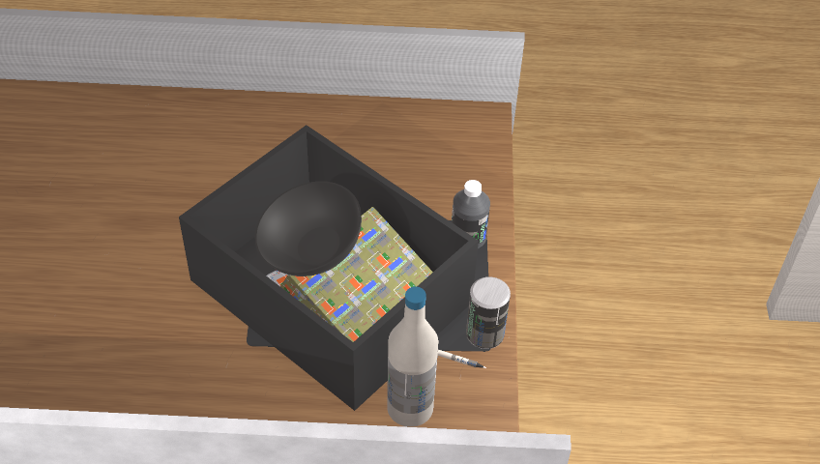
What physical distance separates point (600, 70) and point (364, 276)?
5.632ft

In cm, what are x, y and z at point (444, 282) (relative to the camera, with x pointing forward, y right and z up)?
(191.1, 5.6, -8.3)

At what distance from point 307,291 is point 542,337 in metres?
1.033

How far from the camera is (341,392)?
190.1cm

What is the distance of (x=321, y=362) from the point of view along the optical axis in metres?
1.888

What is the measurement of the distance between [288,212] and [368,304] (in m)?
0.208

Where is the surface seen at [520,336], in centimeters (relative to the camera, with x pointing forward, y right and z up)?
(283.0, 26.8, -25.4)

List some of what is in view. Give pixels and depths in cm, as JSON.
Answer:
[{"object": "can", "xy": [487, 312], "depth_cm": 191.2}, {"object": "bowl", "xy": [308, 228], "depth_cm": 198.9}]

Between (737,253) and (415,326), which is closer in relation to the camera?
(415,326)

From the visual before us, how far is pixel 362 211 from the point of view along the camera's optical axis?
211.3 cm

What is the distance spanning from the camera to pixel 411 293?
1690 mm

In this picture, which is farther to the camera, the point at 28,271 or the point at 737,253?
the point at 737,253

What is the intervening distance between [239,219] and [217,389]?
1.032 ft

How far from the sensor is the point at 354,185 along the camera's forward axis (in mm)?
2078

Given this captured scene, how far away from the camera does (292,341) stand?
191.9 centimetres

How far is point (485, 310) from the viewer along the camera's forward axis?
190.9 centimetres

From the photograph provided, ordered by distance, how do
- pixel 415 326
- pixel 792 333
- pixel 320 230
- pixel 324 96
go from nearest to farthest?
1. pixel 415 326
2. pixel 320 230
3. pixel 324 96
4. pixel 792 333

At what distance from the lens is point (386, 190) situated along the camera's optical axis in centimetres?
201.5
